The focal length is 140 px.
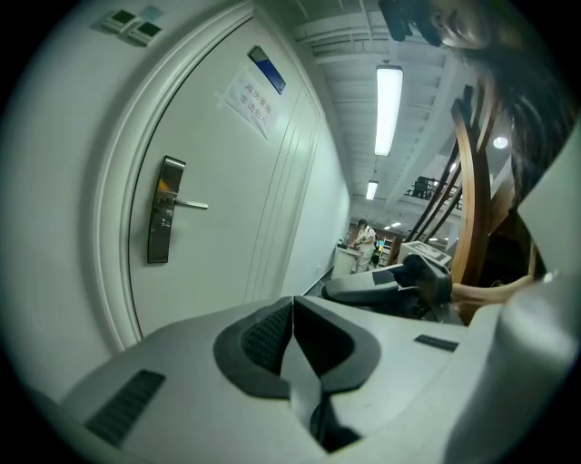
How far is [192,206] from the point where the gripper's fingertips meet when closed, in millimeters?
417

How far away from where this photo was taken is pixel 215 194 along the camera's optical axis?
47.7cm

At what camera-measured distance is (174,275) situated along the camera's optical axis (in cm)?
39.4

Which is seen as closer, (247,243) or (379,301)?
(379,301)

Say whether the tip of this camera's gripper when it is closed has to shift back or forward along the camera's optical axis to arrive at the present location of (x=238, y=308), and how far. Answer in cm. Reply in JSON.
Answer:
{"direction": "back", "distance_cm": 2.8}

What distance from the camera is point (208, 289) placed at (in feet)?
1.75

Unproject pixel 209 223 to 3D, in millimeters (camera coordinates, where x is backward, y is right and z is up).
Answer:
(-485, -319, 30)

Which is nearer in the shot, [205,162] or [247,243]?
[205,162]

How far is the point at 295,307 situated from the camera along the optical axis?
9.8 cm

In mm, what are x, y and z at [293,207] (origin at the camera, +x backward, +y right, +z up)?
(-1017, 15, 182)

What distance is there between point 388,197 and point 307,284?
3.25 metres

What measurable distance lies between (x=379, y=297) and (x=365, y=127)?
2.18m

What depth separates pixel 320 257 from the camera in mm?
2128

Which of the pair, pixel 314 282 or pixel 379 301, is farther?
pixel 314 282

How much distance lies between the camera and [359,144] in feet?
6.07

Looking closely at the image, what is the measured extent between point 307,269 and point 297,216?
92.0cm

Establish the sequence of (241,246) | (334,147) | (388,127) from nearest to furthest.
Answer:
(241,246) → (388,127) → (334,147)

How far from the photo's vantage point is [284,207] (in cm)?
91.4

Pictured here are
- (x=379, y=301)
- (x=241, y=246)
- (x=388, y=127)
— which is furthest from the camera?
(x=388, y=127)

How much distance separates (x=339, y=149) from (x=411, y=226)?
12.587 ft

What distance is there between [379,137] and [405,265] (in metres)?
1.74

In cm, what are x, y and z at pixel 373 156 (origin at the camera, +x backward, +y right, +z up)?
(-200.0, 142.0, 130.4)

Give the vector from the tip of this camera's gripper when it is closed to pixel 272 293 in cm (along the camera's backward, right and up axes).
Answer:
(-94.5, -16.1, -45.3)

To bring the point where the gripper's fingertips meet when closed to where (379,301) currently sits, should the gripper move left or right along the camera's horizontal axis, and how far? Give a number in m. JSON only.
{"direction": "right", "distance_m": 0.079}

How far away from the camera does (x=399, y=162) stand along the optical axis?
1.89 m

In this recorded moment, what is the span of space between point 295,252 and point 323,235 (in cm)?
84.0

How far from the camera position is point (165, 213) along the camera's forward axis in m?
0.33
